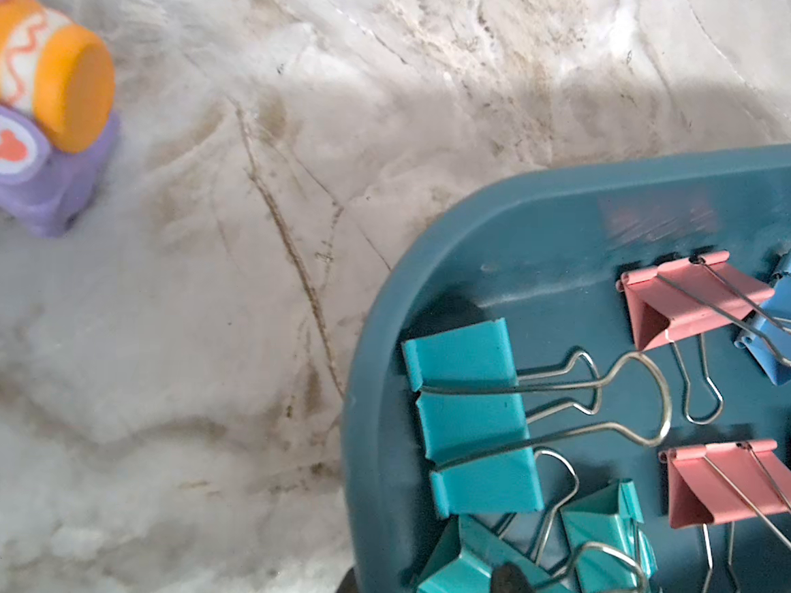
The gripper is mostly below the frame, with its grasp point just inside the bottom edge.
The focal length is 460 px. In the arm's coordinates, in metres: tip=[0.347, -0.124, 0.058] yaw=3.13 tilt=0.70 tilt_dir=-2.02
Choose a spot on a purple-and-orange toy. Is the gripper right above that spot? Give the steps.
Purple-and-orange toy: at (2, 109)
Spot straight below the gripper: (396, 537)
Gap right in the picture: about -0.086 m
Gap up in the picture: about 0.087 m
Picture right, in the arm's axes = (cos(yaw), sin(yaw)) = (cos(3.13), sin(3.13)) = (-1.000, 0.012)
Picture up, in the arm's axes = (-sin(yaw), cos(yaw)) = (-0.012, -1.000)
Move = gap right * picture right + gap up * picture up = -0.086 * (-1.000, 0.012) + 0.087 * (-0.012, -1.000) = (0.085, -0.088) m
Goal = tip + move = (0.347, -0.124) + (0.085, -0.088) = (0.432, -0.212) m
Distance to move = sqrt(0.085^2 + (-0.088)^2) = 0.122 m
Lined up (within 0.02 m)? 0.122 >= 0.02, so no
